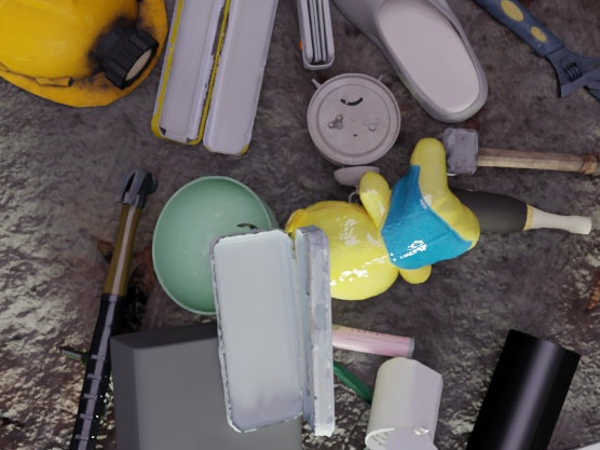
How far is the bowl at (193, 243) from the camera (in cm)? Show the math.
Edge pixels: (244, 184), (166, 293)
Actual span ≈ 14.8 cm
Span in the image = √((244 − 166)² + (293 − 184)²) = 134 px
Focal length ≈ 990 px
Depth = focal length × actual span ÷ span in the image = 990 × 14.8 ÷ 134 = 109.3 cm
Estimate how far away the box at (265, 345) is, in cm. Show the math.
Edge pixels: (269, 230), (280, 423)
Actual span ≈ 19.3 cm
Span in the image = √((280 − 269)² + (423 − 230)²) = 193 px
Depth = focal length × actual span ÷ span in the image = 990 × 19.3 ÷ 193 = 99.0 cm
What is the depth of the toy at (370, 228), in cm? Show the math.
Edge pixels: (286, 231), (441, 144)
Actual span ≈ 19.1 cm
Span in the image = √((441 − 286)² + (231 − 144)²) = 178 px
Depth = focal length × actual span ÷ span in the image = 990 × 19.1 ÷ 178 = 106.2 cm
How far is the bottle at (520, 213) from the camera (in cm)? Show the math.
Edge pixels: (461, 202), (590, 218)
Actual span ≈ 15.1 cm
Span in the image = √((590 − 461)² + (218 − 202)²) = 130 px
Depth = focal length × actual span ÷ span in the image = 990 × 15.1 ÷ 130 = 115.0 cm
